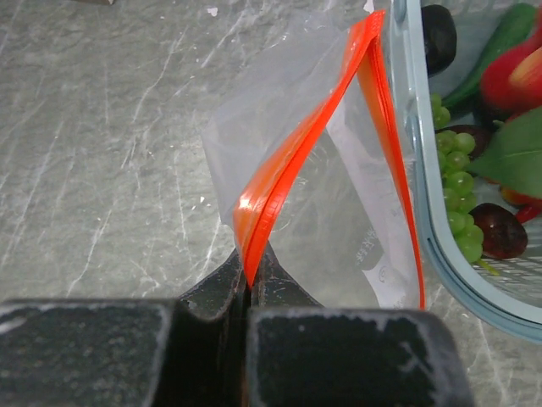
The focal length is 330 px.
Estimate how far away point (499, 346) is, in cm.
30.5
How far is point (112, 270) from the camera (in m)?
0.37
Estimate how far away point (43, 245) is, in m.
0.39
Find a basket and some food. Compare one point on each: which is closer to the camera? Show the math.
Basket: at (506, 300), depth: about 15.3 cm
Food: at (505, 235), depth: about 27.5 cm
Depths: 15.3 < 27.5
Answer: basket
